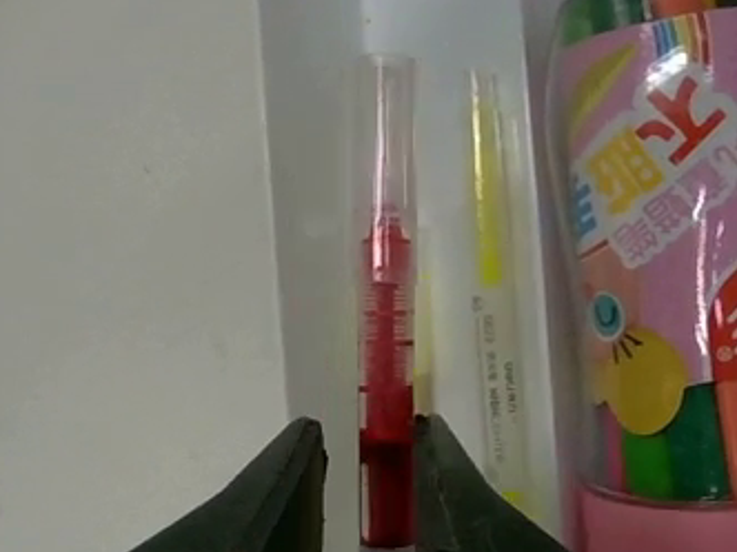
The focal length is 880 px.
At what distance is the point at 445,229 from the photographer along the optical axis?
0.22m

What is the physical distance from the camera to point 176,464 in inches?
11.31

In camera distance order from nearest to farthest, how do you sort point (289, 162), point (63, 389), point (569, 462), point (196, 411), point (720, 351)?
point (720, 351), point (569, 462), point (289, 162), point (196, 411), point (63, 389)

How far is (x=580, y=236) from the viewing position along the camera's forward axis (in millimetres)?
156

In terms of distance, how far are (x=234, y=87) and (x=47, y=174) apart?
100 millimetres

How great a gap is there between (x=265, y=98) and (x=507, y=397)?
0.391 feet

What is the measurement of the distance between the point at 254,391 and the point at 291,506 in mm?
167

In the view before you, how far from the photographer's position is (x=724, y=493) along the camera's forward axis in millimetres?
141

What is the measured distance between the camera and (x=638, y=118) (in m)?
0.14

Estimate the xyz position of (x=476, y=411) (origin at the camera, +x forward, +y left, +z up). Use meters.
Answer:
(0.213, -0.026, -0.033)

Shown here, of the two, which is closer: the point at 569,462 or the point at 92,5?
the point at 569,462

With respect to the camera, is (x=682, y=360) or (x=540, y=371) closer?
(x=682, y=360)

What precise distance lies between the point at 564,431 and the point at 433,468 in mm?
95

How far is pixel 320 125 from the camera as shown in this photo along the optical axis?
0.830ft

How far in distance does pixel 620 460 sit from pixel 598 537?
1.6 centimetres

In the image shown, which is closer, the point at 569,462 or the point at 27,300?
the point at 569,462

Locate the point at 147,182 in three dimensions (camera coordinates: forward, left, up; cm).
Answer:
(29.9, 7.4, 3.1)

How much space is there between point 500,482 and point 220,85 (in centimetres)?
15.1

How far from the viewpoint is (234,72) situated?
0.28m

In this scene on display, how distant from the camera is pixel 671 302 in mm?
144

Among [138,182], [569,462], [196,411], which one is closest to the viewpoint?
[569,462]

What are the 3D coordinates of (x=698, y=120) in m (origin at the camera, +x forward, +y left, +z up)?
(0.140, -0.053, 0.025)

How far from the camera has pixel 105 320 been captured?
1.022 ft
